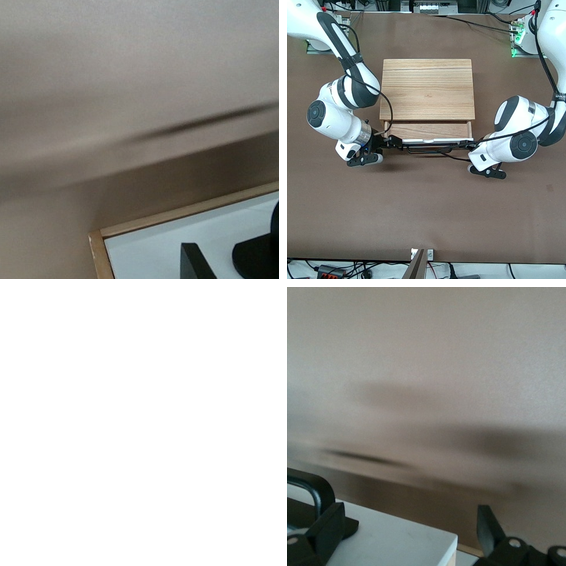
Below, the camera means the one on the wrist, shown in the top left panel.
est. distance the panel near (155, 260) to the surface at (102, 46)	18.4 centimeters
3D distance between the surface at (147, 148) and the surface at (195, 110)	5.4 centimeters
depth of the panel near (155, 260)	28.2 centimeters
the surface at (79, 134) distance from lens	27.0 centimeters
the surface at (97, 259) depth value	28.8 centimeters
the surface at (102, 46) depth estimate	24.7 centimeters
